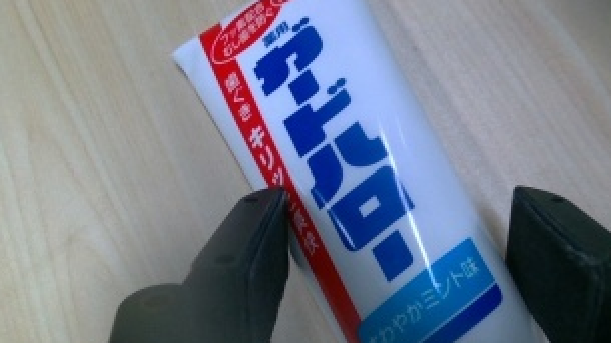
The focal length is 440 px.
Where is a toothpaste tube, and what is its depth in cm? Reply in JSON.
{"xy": [367, 223], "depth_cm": 9.5}
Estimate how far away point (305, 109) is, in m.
0.107
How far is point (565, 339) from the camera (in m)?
0.073
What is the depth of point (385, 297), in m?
0.090
